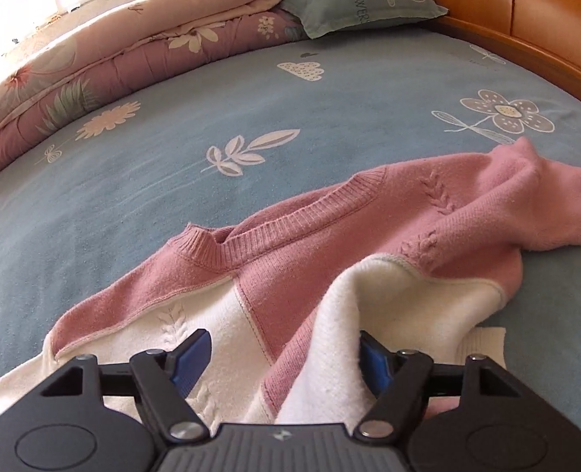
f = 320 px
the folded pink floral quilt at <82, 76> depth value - 0.575 m.
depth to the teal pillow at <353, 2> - 0.610 m.
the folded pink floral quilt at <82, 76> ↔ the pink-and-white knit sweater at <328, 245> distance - 0.730 m.
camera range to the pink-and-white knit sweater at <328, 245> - 0.235 m.
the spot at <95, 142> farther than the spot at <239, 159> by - 0.120 m.
